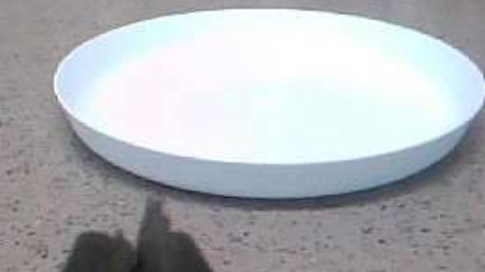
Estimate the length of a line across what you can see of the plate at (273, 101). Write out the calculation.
True size: about 17.3 cm
Edges: (60, 104), (484, 104)
Size in the image = 484 - 60 = 424 px
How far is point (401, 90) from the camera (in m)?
0.412
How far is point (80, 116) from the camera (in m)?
0.384
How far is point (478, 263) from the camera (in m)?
0.282
